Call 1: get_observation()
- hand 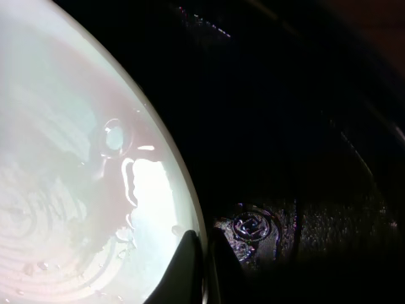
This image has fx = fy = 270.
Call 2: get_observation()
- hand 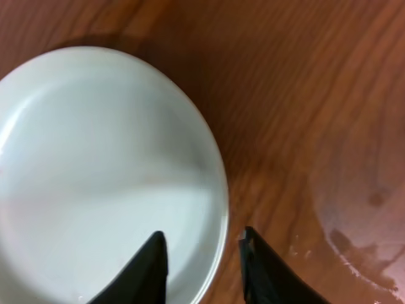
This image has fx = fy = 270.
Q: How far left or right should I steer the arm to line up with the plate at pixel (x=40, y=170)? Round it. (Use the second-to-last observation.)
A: left: 6 centimetres
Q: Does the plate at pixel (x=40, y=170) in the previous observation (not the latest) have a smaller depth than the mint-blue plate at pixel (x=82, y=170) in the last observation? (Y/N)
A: Y
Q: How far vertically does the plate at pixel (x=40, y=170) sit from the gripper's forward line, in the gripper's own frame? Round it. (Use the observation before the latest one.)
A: up: 2 centimetres
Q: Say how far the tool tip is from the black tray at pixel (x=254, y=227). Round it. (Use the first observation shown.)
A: 2 centimetres
